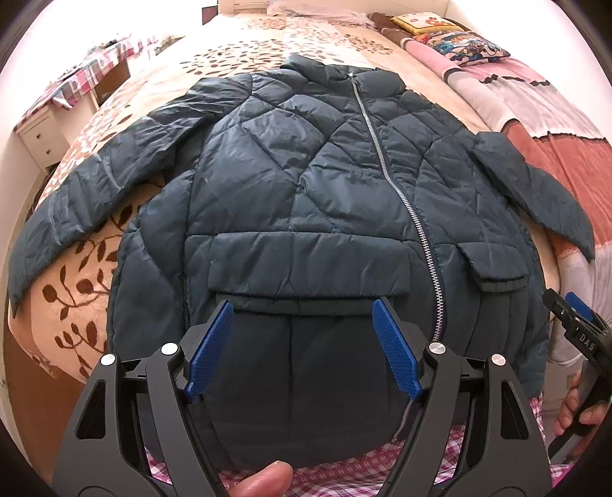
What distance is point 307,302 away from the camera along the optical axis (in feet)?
0.50

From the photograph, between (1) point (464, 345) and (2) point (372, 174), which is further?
(2) point (372, 174)

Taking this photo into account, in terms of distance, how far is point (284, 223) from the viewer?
0.18 meters

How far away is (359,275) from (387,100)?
0.36m

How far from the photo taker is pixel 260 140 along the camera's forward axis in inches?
8.93

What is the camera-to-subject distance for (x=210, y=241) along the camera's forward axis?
16.6 cm

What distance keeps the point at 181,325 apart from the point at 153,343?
0.03 meters

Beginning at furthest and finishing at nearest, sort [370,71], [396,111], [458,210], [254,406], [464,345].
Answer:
[370,71] → [396,111] → [458,210] → [464,345] → [254,406]

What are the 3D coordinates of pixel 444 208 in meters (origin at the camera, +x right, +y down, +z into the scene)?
(0.152, -0.038, 0.217)

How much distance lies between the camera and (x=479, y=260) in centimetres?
17.3

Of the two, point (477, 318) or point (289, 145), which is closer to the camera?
point (477, 318)

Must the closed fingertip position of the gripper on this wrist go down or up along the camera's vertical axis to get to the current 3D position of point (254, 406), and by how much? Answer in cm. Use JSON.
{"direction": "down", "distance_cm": 8.4}

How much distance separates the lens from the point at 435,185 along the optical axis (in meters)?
0.25

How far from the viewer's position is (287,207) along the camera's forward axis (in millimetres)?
183

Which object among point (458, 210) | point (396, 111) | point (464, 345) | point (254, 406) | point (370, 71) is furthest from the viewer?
point (370, 71)

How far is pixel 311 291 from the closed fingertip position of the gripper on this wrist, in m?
0.02

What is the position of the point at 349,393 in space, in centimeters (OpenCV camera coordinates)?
(3.4, 11.1, 14.5)

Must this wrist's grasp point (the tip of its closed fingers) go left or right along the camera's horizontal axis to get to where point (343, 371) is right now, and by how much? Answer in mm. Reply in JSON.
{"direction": "right", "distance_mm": 29}

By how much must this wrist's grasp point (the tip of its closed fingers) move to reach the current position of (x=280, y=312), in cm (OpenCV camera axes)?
(-1.5, 1.1, 2.0)

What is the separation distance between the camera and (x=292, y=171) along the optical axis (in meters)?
0.21

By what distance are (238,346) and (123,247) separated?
131mm

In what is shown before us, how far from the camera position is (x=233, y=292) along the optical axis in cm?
15.0

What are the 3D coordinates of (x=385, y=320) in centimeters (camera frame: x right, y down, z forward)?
(3.6, 3.4, 9.5)

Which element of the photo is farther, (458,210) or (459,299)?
(458,210)

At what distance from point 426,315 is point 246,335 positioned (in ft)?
0.45

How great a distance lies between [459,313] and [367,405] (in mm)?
110

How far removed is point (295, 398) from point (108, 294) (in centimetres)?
19.9
